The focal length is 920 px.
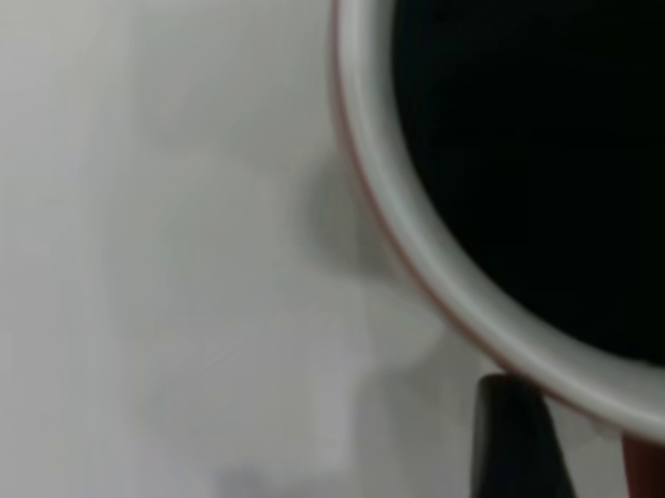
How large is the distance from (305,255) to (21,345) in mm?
65

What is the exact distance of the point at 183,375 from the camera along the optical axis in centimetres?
19.7

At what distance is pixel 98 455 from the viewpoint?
19.9 cm

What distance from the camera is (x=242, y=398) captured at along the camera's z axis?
0.195 m

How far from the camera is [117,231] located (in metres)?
0.195

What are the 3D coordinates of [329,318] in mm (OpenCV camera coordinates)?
(-1, 15, 191)

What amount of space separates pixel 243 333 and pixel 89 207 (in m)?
0.042

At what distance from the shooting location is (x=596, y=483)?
0.186 m

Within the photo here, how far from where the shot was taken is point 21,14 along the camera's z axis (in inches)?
7.72

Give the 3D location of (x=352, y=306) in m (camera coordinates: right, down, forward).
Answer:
(0.004, 0.012, 0.190)

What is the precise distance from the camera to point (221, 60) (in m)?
0.191

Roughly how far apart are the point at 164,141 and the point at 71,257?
0.032 m

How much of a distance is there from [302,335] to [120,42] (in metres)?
0.072

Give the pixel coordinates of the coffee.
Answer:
[610, 87]

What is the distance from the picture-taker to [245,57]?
0.623 feet
